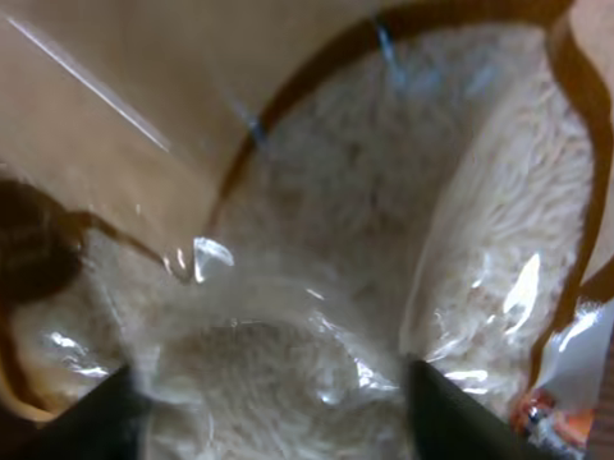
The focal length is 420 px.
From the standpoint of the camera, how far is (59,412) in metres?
0.09

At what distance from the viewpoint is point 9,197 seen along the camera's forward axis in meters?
0.08

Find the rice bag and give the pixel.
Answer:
[385, 192]

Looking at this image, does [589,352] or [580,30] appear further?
[589,352]

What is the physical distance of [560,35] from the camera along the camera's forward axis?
7.6cm

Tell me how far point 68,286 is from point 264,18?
66 mm

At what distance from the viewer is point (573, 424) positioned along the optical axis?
0.363ft

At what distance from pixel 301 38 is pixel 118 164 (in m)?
0.04

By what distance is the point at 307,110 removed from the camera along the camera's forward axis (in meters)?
0.08

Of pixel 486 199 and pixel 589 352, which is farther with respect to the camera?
pixel 589 352

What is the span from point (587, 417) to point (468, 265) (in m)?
0.07

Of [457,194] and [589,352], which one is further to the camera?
[589,352]

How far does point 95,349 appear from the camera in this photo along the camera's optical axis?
0.09 meters

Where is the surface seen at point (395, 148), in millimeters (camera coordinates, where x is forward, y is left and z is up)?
(81, -17, 16)

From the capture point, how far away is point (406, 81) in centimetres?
7.8

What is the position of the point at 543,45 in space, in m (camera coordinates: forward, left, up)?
(0.075, -0.041, 0.033)

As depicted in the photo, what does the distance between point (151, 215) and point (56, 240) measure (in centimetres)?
2.0

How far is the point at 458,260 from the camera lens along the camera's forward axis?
0.09 m
